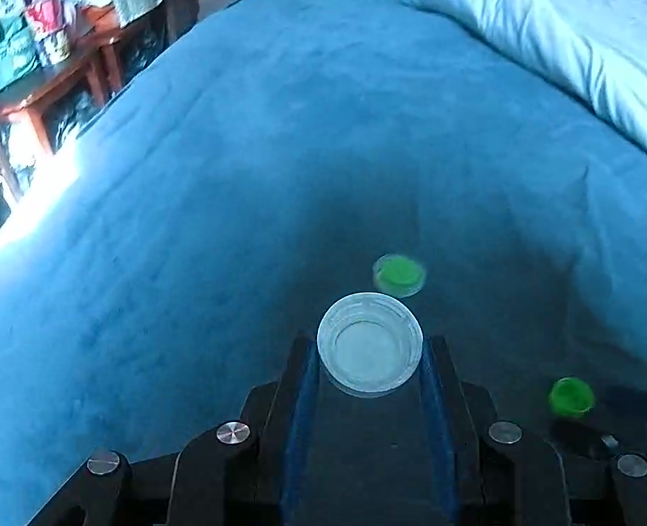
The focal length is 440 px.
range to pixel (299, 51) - 26.3 inches
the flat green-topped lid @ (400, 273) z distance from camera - 12.7 inches
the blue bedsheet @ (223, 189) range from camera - 15.6 inches
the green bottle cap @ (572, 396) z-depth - 9.4 inches
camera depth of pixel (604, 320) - 11.2 inches
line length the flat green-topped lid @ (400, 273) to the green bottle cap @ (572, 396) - 6.1 inches
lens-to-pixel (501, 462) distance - 2.8 inches
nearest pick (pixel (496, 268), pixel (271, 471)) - Pixel (271, 471)
